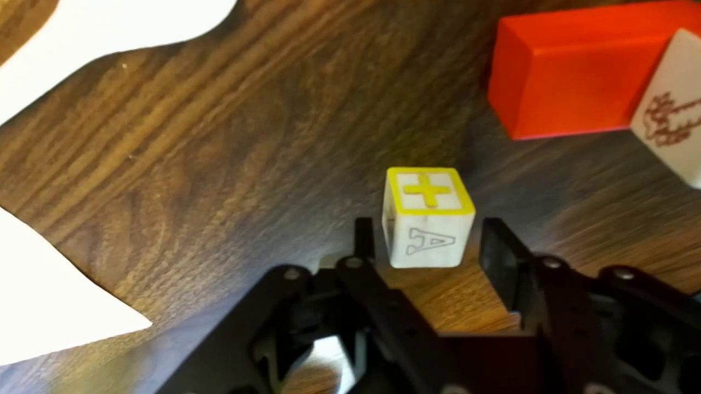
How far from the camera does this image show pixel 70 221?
0.175m

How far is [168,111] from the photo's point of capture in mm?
143

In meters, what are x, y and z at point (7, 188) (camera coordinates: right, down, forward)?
(-0.139, -0.004, 0.162)

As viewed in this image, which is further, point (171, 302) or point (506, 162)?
point (171, 302)

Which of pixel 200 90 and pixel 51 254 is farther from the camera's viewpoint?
pixel 51 254

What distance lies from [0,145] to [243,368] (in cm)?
13.7

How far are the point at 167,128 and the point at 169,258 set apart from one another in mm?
75

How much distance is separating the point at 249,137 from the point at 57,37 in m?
0.063

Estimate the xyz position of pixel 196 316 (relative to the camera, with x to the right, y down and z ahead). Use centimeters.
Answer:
(-8.9, 6.7, 22.9)

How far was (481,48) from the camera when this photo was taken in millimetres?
134

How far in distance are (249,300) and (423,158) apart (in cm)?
9.1

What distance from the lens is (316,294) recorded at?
116 millimetres

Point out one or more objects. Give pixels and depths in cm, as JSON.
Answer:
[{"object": "white die", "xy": [429, 219], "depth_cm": 14.0}, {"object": "orange block", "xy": [575, 81], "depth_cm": 11.2}]

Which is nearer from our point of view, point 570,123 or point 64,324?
point 570,123

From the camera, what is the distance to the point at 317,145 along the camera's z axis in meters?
0.156

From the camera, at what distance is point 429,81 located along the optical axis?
141 mm

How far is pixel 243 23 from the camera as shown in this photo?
4.91 inches

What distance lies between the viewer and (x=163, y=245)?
0.188 metres
